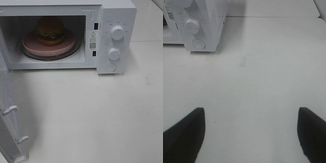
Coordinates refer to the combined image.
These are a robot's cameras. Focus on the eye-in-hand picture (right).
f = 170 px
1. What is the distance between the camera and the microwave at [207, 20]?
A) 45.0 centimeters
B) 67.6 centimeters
A)
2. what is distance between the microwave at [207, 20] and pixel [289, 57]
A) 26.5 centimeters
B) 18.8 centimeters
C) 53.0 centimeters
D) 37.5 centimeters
A)
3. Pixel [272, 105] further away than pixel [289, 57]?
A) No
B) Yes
A)
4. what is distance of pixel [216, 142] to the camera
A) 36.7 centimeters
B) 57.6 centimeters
A)
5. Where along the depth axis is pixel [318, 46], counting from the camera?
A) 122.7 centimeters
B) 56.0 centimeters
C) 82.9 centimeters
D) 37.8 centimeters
B)
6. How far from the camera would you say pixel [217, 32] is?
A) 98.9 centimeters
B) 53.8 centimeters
B)
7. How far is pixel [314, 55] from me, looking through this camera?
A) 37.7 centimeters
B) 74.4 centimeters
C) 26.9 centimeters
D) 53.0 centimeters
D)
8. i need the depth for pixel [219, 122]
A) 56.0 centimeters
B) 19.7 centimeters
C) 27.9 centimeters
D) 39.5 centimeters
D)
